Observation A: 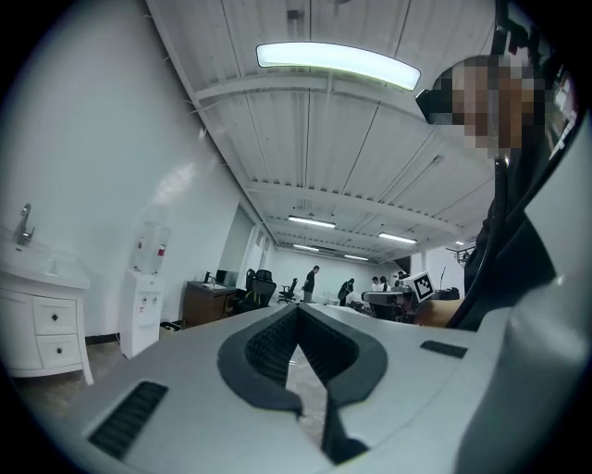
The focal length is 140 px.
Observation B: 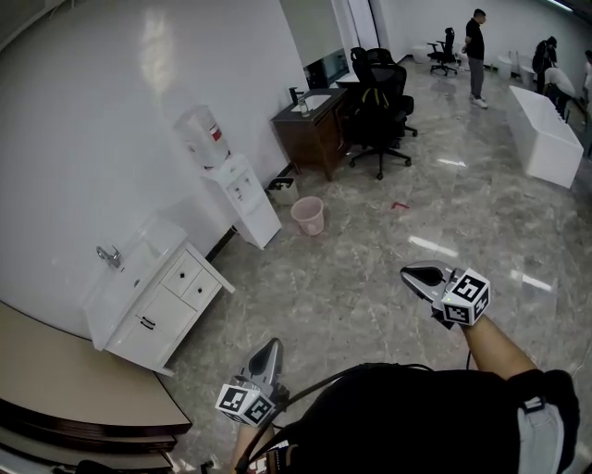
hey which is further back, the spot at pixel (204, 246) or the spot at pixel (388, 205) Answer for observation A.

the spot at pixel (388, 205)

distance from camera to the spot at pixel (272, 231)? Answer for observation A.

14.9 feet

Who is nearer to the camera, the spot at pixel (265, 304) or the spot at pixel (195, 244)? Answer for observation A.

the spot at pixel (195, 244)

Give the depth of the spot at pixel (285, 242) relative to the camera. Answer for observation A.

15.2 feet

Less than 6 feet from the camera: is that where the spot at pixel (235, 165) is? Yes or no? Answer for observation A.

no

